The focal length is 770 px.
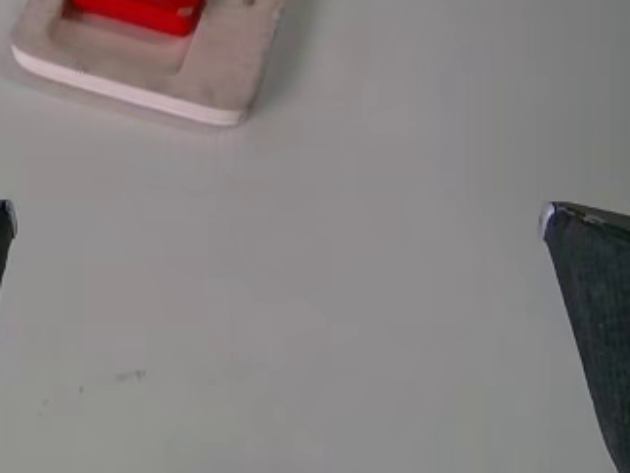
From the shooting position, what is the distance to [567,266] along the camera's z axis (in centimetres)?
10.3

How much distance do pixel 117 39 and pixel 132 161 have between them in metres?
0.032

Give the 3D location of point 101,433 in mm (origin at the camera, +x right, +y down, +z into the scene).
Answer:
(-40, 37, 143)

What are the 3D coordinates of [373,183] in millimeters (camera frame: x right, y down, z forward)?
(13, -13, 179)

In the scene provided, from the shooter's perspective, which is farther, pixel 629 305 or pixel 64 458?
pixel 64 458

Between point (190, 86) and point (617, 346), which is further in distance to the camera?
point (190, 86)

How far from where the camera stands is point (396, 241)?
0.175 metres

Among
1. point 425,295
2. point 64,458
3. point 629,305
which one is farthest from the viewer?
point 425,295

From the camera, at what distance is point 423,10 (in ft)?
0.656

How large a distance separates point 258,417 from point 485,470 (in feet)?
0.145

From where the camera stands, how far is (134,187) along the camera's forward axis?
0.164 meters

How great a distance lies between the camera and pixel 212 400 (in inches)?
5.96

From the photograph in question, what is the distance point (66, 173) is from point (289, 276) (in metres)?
0.053

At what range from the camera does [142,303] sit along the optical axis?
6.12 inches

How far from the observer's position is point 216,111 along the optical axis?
0.564 feet

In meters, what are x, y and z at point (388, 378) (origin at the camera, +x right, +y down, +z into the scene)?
(0.014, 0.029, 0.162)

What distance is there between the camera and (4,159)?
0.525 feet

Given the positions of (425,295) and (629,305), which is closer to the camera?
(629,305)

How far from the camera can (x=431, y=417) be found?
0.160 meters

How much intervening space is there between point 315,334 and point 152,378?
3.5cm

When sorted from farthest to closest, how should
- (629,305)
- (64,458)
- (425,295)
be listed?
(425,295) → (64,458) → (629,305)
